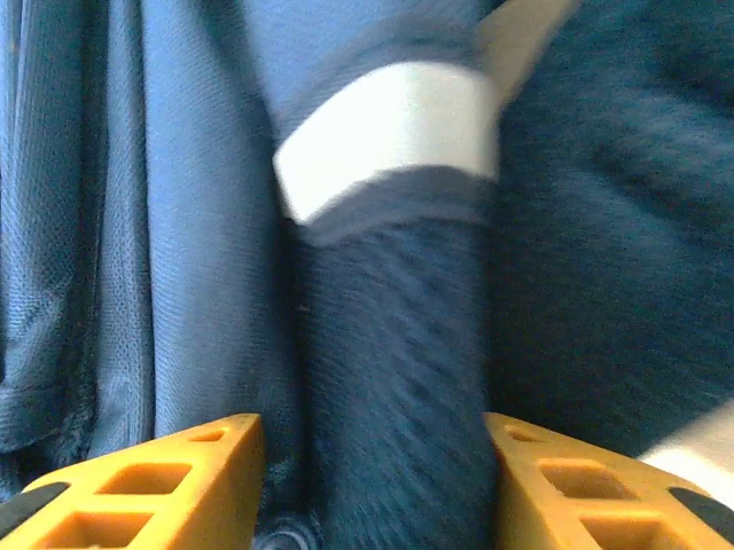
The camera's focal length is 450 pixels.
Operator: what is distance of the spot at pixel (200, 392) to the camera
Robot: Approximately 0.084 m.
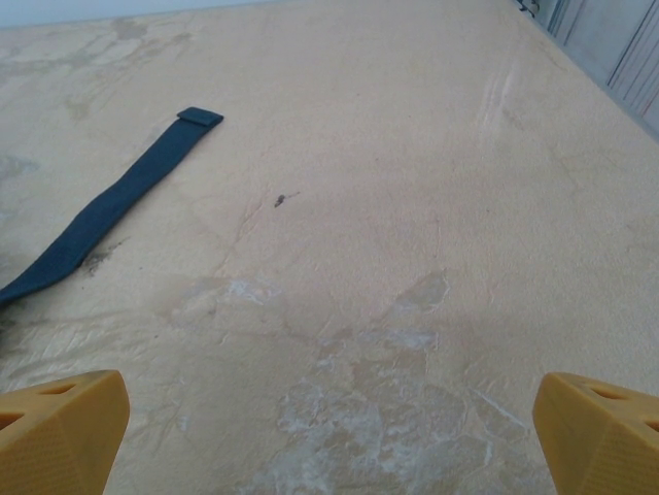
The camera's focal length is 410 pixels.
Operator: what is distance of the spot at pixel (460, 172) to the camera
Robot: Approximately 0.222 m.
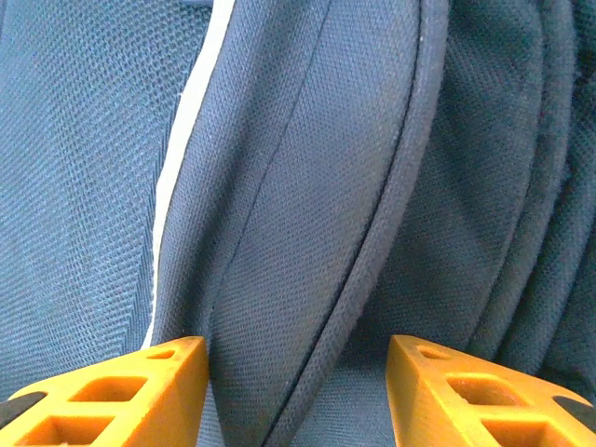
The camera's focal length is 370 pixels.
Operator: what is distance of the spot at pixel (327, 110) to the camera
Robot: Approximately 0.076 m.
